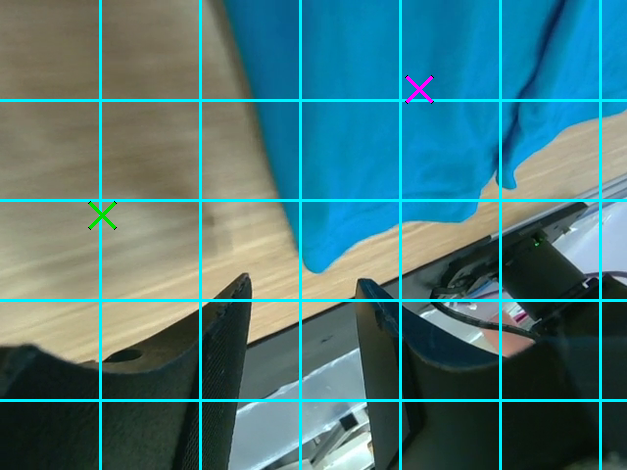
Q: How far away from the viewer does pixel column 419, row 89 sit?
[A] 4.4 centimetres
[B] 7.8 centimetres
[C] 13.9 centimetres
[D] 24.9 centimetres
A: C
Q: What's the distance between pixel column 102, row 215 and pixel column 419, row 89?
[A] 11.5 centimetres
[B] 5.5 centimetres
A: A
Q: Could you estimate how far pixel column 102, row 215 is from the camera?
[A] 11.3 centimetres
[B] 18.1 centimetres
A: A
